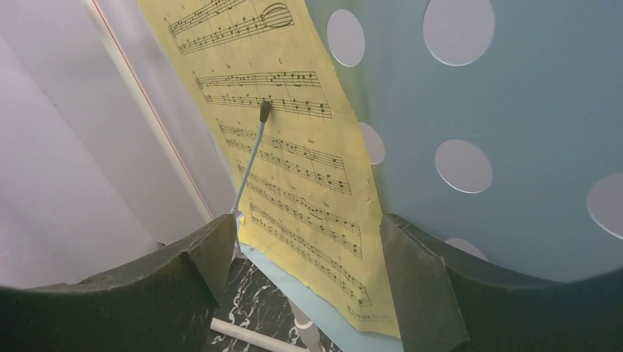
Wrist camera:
- In terms of depth, which comes first from the camera: point (386,318) or point (294,92)?
- Point (294,92)
- From the camera's point of view, is point (104,97) more than 36 centimetres away?
- Yes
- What distance is point (345,122) from the camera at (cm)?
- 13.8 centimetres
- Would you say point (117,232) or point (549,322) is farther from the camera?
- Point (117,232)
- How long would a straight line from point (549,322) to point (117,232) be (cm)?
- 111.8 centimetres
- What distance is point (379,275) from the camera at (cm)?
- 17.6 centimetres
- Point (104,97) is how far from point (386,318) (cm)?
- 76.6 centimetres
- Between point (294,92) and point (379,275), how far is it (cm)?
- 10.8 centimetres
